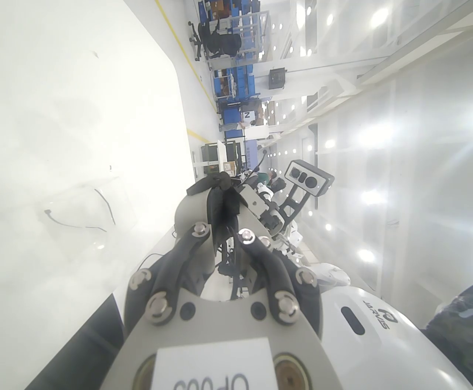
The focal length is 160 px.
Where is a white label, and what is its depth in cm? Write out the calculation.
Pixel: (242, 365)
Endpoints: (155, 363), (273, 363)
Span in the image = 273 - 155 = 118 px
Actual span: about 3.4 cm
Depth = focal length * actual span / span in the image = 160 * 3.4 / 118 = 4.6 cm
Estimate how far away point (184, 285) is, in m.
0.075
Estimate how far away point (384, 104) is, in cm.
360.0
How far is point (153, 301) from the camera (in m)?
0.061
